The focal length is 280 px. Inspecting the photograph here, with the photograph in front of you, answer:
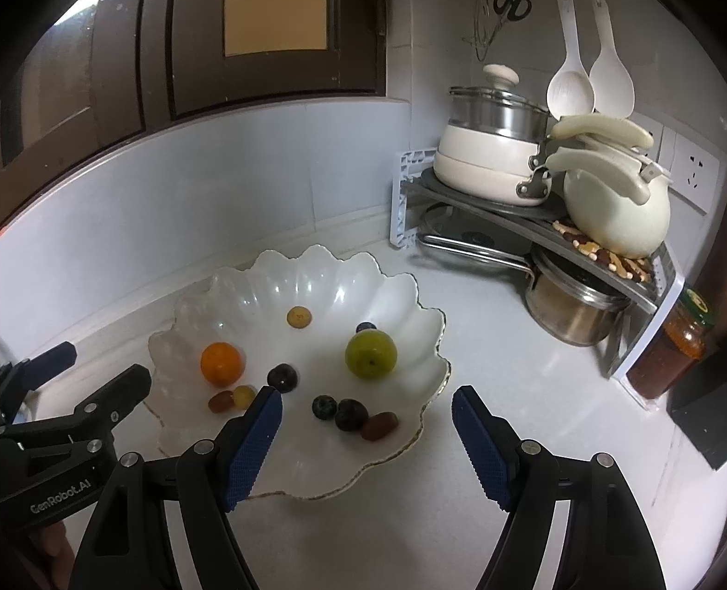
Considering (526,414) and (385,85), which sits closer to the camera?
(526,414)

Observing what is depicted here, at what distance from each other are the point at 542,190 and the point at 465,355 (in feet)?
0.749

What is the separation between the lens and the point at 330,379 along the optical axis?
0.882 feet

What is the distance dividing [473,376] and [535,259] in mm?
168

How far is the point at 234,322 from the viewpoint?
306 mm

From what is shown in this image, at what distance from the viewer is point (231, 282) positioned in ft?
1.024

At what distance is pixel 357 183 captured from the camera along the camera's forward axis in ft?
1.413

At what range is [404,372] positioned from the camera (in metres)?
0.252

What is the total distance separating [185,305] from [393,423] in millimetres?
247

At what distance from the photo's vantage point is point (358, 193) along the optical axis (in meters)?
0.442

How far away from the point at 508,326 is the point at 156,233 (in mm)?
471

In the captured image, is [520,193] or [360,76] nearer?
[520,193]

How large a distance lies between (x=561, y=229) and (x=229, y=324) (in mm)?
406

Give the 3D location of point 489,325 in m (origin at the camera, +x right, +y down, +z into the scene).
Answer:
(0.160, 0.038, 0.335)

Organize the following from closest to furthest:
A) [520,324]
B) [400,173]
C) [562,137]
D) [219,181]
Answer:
[562,137], [219,181], [520,324], [400,173]

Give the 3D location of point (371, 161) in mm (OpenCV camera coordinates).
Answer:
(12, -214, 421)

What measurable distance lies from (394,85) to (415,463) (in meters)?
0.546

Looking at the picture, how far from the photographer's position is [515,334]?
32.1 cm

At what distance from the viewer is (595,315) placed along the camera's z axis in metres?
0.262

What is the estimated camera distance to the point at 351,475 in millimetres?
150

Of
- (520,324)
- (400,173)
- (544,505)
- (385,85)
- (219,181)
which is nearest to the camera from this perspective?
(544,505)

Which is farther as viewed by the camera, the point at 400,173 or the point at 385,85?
the point at 385,85

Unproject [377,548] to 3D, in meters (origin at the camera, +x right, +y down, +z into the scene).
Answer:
(0.010, 0.187, 0.149)
